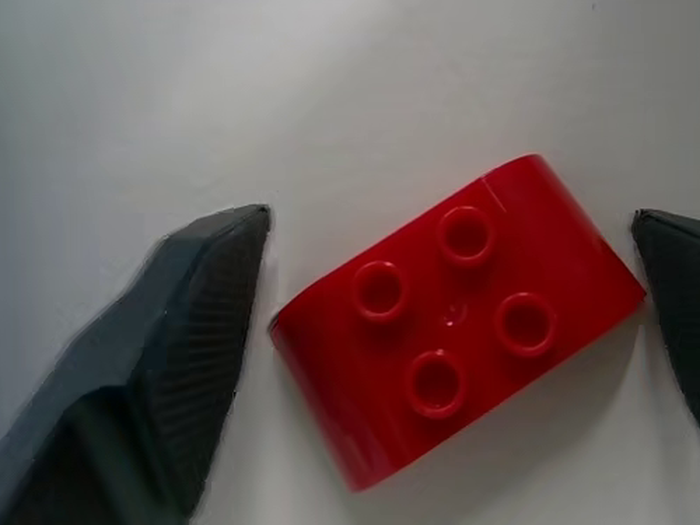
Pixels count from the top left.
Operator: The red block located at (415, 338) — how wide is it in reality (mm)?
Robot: ~30 millimeters
